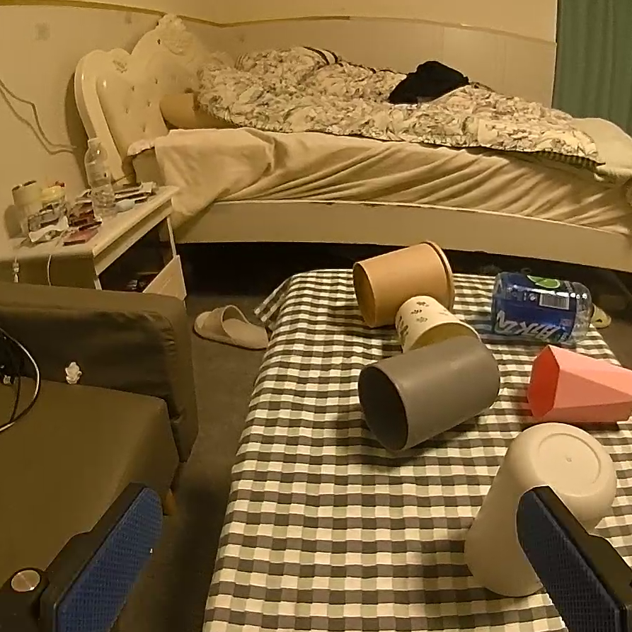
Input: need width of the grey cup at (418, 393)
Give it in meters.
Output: Around 0.066 m across.
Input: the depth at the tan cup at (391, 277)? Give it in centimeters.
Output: Depth: 43.7 cm.
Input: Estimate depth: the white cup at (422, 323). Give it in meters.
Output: It's roughly 0.379 m from the lens.
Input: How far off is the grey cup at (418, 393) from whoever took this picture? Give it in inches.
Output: I'd estimate 12.1 in.
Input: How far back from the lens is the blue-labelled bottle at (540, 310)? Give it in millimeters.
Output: Its depth is about 432 mm.
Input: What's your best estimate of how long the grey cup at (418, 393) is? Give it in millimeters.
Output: I'd guess 117 mm.
